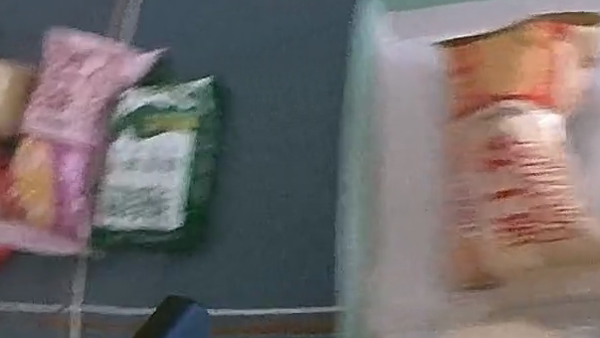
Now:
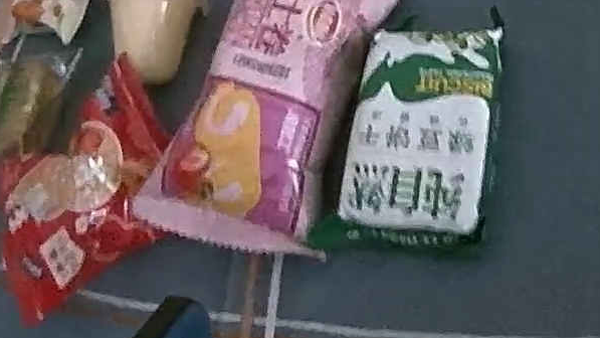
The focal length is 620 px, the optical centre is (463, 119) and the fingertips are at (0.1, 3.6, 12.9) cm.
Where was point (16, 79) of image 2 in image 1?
out of view
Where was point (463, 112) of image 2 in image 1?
[174, 143]
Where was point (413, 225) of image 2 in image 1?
[137, 228]
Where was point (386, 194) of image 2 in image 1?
[120, 207]
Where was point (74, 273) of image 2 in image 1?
out of view
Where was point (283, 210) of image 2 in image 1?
[70, 223]
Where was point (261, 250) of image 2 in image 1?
[68, 254]
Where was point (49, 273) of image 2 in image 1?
out of view
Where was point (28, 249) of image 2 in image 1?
out of view
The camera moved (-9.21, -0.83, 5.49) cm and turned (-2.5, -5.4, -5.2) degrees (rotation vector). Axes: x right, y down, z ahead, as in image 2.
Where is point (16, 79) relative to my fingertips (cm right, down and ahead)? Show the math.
In image 1: out of view, so can't triangulate
Estimated depth ≈ 23.8 cm
Right of the camera ≈ -21.2 cm
Down from the camera ≈ -1.9 cm
From the fingertips = (right, down, depth) - fingertips = (-21.2, -1.9, 23.8) - (0.1, 3.6, 12.9) = (-21.3, -5.5, 10.9) cm
Between the fingers? no
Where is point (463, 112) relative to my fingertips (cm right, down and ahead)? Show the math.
In image 1: (174, 143)
Lens distortion: too large to triangulate
Estimated depth ≈ 17.9 cm
Right of the camera = (x - centre x) * depth / focal length = (463 - 463) * 17.9 / 620 = 0.0 cm
Down from the camera = (y - centre y) * depth / focal length = (112 - 119) * 17.9 / 620 = -0.2 cm
From the fingertips = (right, down, depth) - fingertips = (0.0, -0.2, 17.9) - (0.1, 3.6, 12.9) = (-0.1, -3.8, 5.0) cm
Between the fingers? no
